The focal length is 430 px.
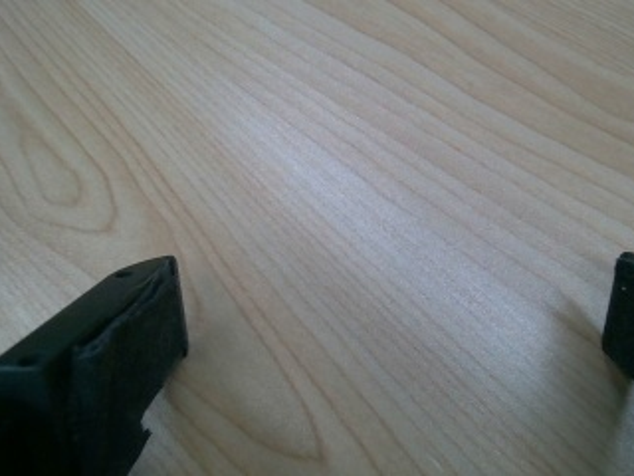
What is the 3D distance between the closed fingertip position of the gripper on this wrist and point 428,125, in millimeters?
42

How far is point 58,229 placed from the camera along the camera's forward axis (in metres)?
0.115

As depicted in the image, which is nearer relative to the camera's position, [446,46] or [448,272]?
[448,272]

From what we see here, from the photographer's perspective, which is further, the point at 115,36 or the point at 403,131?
the point at 115,36

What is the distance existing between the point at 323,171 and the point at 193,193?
35 mm

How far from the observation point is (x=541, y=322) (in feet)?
0.305

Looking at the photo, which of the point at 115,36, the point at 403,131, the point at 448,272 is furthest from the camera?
the point at 115,36

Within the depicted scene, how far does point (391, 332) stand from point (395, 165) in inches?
1.80

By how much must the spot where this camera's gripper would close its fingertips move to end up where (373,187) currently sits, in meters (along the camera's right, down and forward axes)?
(-0.004, -0.020, 0.002)

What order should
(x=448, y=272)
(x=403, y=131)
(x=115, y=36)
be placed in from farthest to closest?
(x=115, y=36)
(x=403, y=131)
(x=448, y=272)

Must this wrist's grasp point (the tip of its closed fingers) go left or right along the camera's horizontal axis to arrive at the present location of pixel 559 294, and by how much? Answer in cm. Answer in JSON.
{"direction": "right", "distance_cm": 3.8}

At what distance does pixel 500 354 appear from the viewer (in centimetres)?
9.1

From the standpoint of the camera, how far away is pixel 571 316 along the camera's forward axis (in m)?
0.093

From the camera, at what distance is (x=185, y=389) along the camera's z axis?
9.3 centimetres

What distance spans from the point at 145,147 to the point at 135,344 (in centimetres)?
7.4

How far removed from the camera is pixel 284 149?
12.1 centimetres

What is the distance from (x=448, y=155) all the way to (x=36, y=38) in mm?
140

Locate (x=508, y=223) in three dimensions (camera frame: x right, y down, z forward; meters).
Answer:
(0.048, -0.004, 0.105)

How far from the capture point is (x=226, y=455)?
0.284ft

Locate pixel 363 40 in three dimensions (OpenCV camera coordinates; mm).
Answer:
(15, -64, 139)

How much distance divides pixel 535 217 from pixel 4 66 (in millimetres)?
166

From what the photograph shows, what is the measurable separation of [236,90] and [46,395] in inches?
4.01

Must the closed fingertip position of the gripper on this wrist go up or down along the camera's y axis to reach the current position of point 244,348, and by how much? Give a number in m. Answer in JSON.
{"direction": "down", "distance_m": 0.018}

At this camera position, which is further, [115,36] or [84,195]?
[115,36]

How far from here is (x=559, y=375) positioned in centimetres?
8.7

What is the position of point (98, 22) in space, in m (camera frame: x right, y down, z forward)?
(-0.074, -0.073, 0.152)

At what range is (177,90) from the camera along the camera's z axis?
0.441 ft
